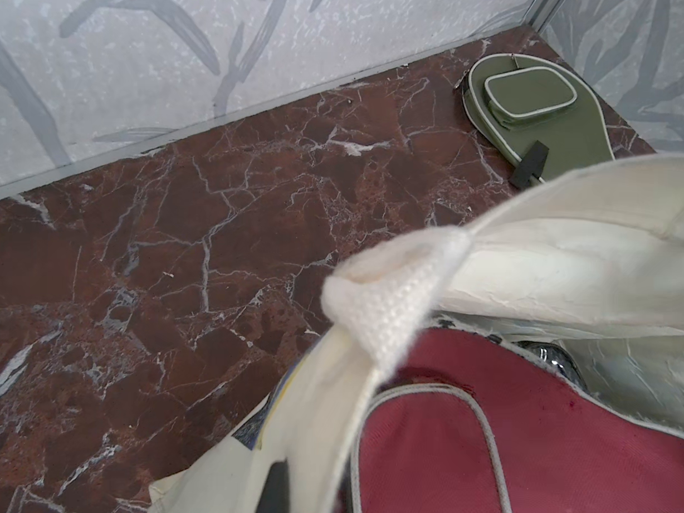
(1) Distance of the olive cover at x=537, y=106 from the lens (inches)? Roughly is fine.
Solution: 23
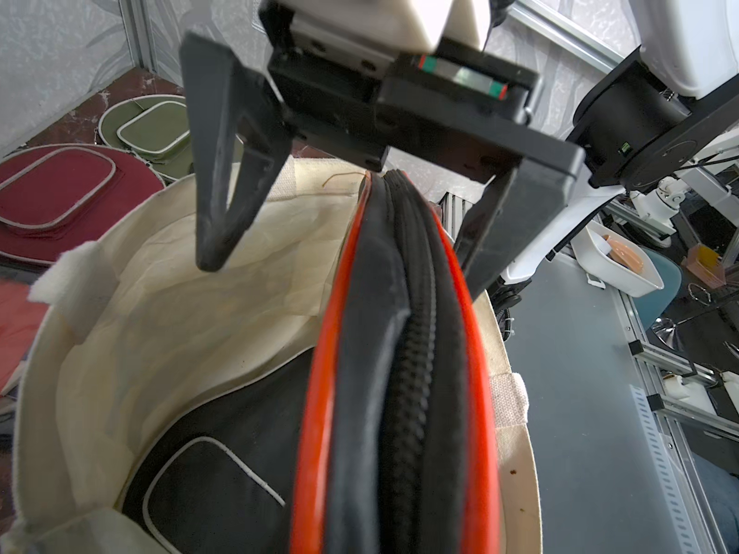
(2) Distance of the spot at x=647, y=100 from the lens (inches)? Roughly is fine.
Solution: 10
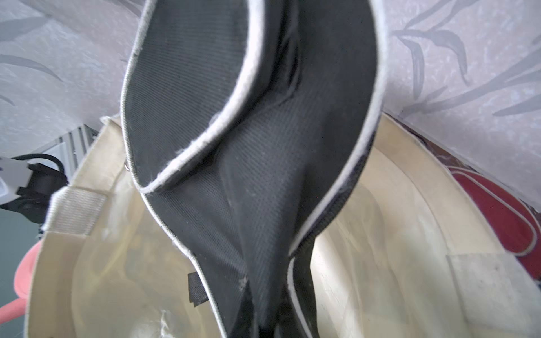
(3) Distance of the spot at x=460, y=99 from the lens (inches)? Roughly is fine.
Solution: 15
